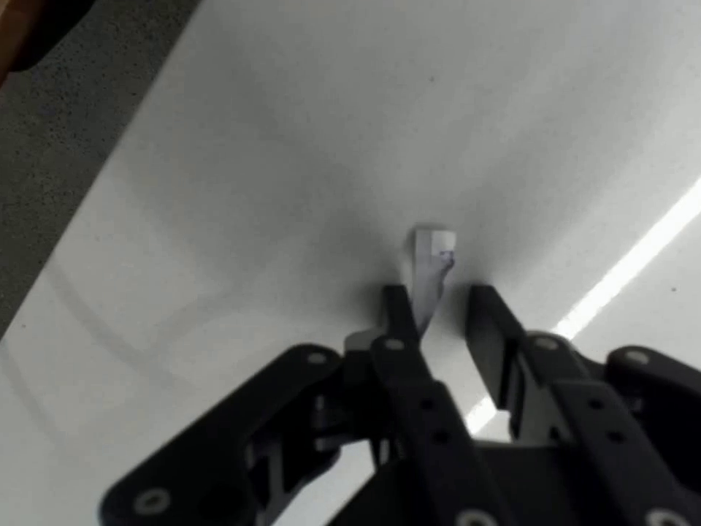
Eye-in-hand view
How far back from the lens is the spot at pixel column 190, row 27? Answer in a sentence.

The spot at pixel column 190, row 27 lies at roughly 14.9 cm from the camera.

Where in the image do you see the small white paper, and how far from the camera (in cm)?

column 431, row 266, 16.6 cm

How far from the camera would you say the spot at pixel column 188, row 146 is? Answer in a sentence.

The spot at pixel column 188, row 146 sits 15.9 cm from the camera.

